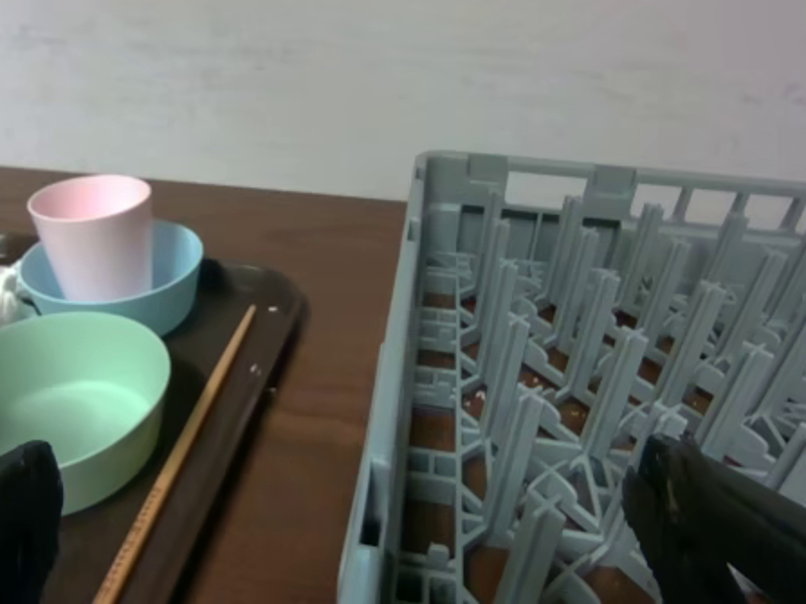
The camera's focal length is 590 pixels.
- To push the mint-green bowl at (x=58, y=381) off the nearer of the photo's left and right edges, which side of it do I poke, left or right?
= right
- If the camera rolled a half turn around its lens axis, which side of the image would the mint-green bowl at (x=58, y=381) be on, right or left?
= right
